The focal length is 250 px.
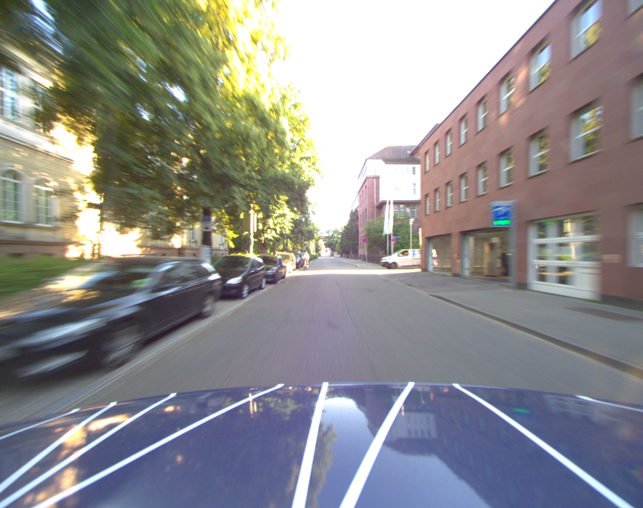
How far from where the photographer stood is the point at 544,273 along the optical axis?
9268 millimetres

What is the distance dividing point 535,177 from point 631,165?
3.02m

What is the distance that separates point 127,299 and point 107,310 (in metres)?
0.43

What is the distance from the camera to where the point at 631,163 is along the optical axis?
592 centimetres

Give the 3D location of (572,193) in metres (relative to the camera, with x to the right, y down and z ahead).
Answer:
(7.39, -1.76, 7.34)

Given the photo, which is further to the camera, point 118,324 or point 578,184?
point 578,184

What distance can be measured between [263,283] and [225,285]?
10.9 ft

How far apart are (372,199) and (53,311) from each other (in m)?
43.3

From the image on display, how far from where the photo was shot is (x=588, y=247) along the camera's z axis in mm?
7113

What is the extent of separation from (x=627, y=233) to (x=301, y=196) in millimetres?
12136

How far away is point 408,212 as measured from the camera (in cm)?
3993

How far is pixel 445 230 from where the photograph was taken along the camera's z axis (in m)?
15.0

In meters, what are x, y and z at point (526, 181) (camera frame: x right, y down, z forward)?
(7.38, -2.60, 9.02)

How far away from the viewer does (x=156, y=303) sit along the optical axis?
14.0 ft

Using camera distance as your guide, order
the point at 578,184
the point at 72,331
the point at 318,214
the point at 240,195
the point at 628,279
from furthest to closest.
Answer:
the point at 318,214 → the point at 240,195 → the point at 578,184 → the point at 628,279 → the point at 72,331

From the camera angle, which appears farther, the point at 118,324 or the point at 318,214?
the point at 318,214

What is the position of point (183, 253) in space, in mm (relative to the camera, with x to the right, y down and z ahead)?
(-17965, -87, 33415)

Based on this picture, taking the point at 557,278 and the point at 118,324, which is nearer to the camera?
the point at 118,324

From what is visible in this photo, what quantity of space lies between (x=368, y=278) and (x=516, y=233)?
8670mm

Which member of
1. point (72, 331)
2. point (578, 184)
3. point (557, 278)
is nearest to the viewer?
point (72, 331)

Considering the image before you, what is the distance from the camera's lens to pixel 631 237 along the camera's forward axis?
234 inches

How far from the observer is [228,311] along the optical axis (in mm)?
7596

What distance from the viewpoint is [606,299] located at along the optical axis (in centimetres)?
643
